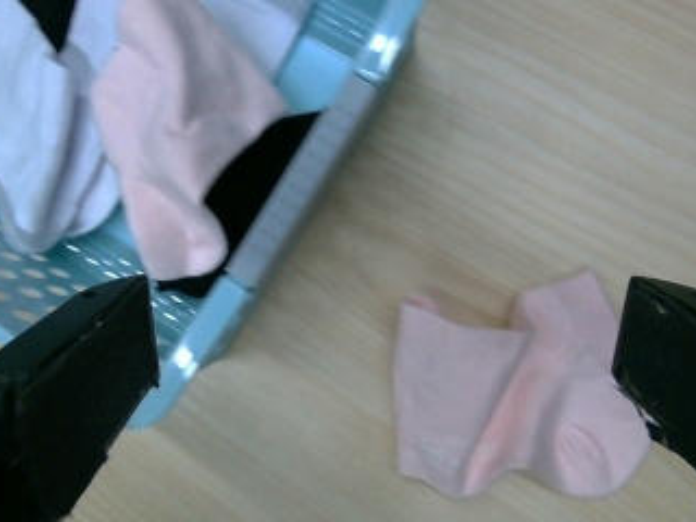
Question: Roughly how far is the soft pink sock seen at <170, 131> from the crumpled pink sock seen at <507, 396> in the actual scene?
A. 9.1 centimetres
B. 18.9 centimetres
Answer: B

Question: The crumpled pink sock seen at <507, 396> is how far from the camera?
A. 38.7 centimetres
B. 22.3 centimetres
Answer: B

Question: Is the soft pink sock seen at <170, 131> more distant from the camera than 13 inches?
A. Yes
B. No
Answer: B

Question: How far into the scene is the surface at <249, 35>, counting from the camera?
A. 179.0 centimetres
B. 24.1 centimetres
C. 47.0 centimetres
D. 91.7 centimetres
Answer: B

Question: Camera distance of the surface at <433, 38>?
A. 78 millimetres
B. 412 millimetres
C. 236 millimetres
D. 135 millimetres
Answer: C

